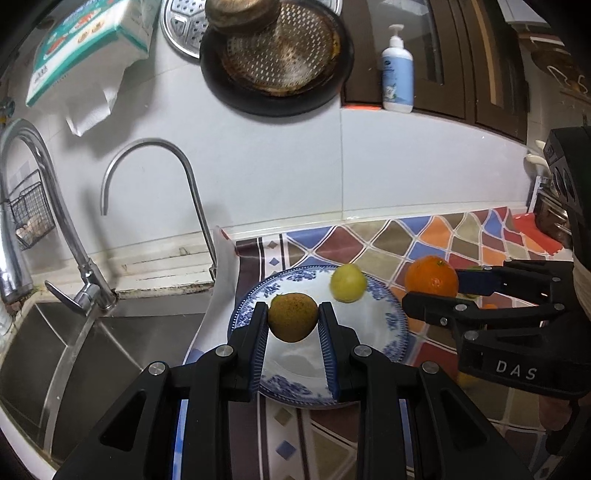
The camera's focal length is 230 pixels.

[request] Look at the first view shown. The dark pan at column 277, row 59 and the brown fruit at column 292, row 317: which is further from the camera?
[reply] The more distant is the dark pan.
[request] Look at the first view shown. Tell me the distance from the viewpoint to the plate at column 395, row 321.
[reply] 0.25 metres or so.
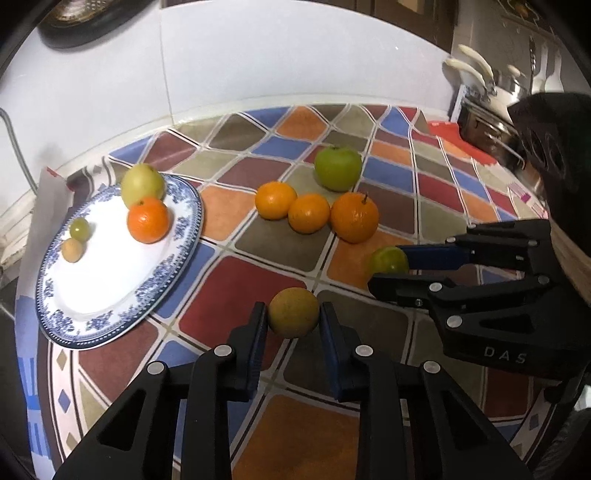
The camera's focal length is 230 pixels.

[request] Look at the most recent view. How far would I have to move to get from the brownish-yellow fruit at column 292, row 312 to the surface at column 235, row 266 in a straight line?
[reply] Approximately 0.07 metres.
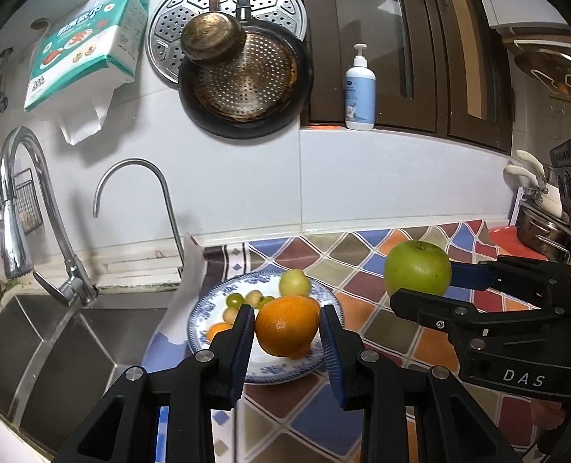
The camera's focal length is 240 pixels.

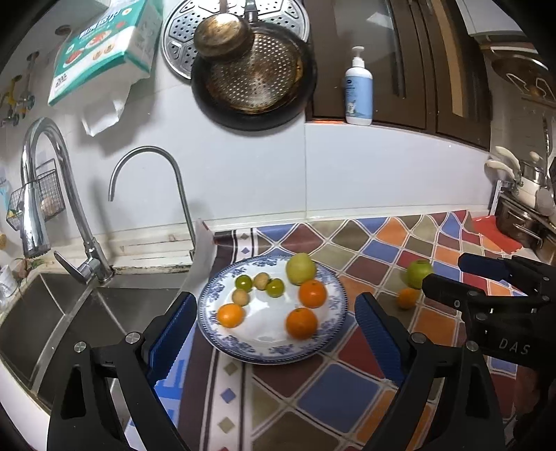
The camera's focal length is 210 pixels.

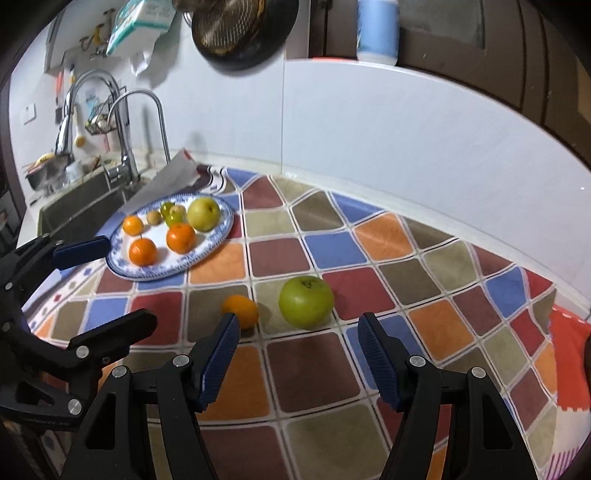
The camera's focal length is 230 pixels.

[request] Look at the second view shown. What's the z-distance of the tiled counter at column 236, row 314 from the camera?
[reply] 0.14 metres, roughly.
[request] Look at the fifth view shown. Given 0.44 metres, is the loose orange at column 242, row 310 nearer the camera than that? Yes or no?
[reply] Yes.
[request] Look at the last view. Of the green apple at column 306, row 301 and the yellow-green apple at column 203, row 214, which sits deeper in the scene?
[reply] The yellow-green apple is the more distant one.
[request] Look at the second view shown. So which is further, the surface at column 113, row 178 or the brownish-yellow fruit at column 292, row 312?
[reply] The surface at column 113, row 178 is deeper.
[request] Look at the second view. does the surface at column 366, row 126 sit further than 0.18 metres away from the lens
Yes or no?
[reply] Yes.
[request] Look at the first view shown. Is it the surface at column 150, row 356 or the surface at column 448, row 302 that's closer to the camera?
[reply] Pretty sure it's the surface at column 448, row 302.
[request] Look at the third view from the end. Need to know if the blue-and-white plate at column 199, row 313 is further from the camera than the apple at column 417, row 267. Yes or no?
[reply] Yes.
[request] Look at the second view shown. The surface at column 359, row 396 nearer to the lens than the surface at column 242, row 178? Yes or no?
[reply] Yes.
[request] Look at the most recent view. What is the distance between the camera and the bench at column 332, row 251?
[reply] It's roughly 0.30 metres from the lens.
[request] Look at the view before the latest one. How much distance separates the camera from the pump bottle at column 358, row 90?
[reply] About 0.34 metres.
